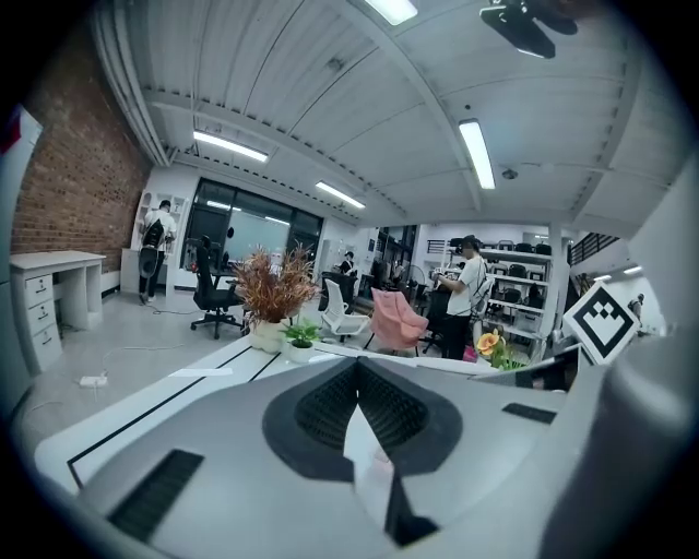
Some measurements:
In this image, the depth of the surface at (445, 219) is roughly 3.29 metres.
Taking depth into account, the surface at (328, 166) and the surface at (399, 127) are 1.31 metres apart.
The range from the camera to the surface at (399, 127) is 1.54 metres.
As far as I can tell, the surface at (328, 166) is 2.42 metres from the camera.
From the camera's viewpoint, the closer of the surface at (308, 284) and the surface at (428, 179) is the surface at (308, 284).
The distance from the camera to the surface at (403, 311) is 2.30 metres.
Straight-line distance, the surface at (403, 311) to the surface at (428, 179): 2.24 metres.
Along the camera's viewing axis, the surface at (345, 185) is 3.25 metres out.
